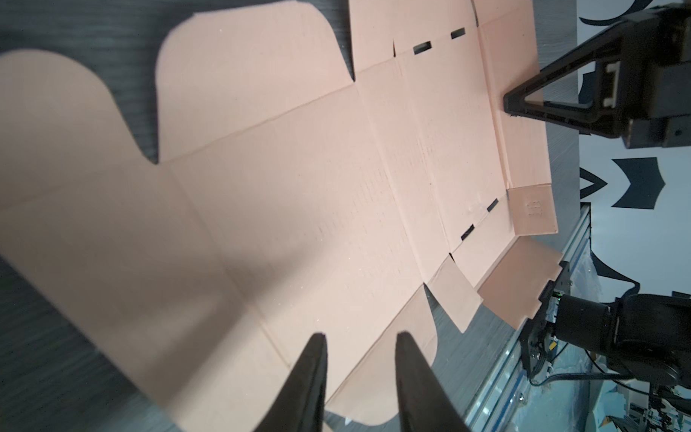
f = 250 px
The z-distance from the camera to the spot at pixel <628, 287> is 53 centimeters.
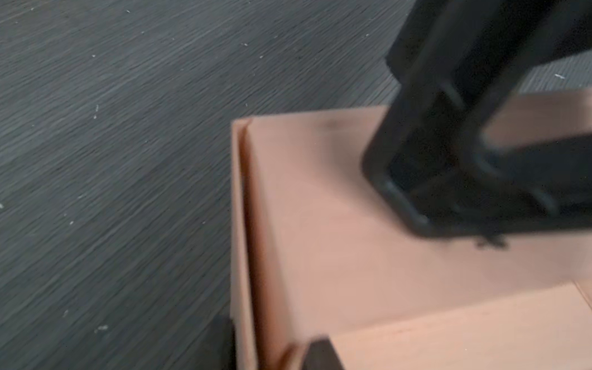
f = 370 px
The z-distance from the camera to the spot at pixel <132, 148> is 18 centimeters.
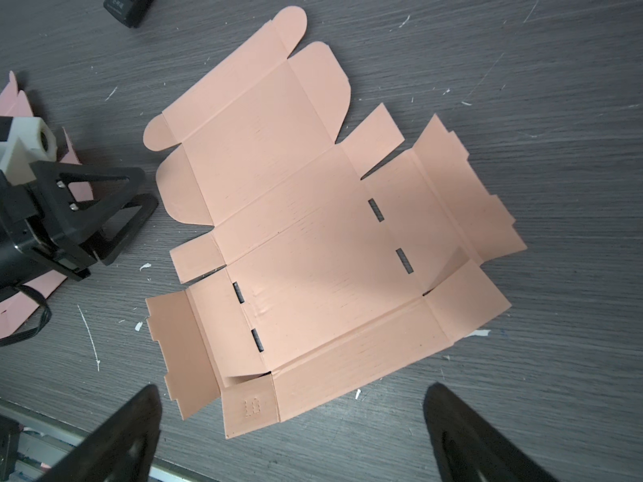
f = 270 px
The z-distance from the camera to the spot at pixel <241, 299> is 25 centimeters.
